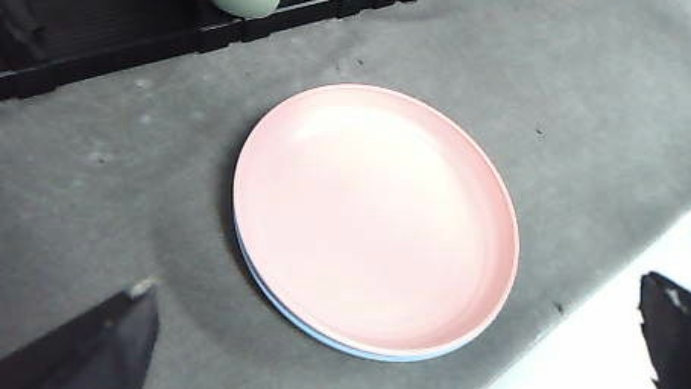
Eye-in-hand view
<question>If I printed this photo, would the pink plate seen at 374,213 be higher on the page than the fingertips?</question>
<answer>yes</answer>
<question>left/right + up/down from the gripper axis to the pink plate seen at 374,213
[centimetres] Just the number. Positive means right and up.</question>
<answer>(-1.9, -15.3)</answer>
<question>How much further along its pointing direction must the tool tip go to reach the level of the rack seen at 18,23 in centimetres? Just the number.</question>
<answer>34.9</answer>
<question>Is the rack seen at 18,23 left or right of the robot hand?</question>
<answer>left</answer>
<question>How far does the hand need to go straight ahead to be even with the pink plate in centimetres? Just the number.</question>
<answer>32.8</answer>
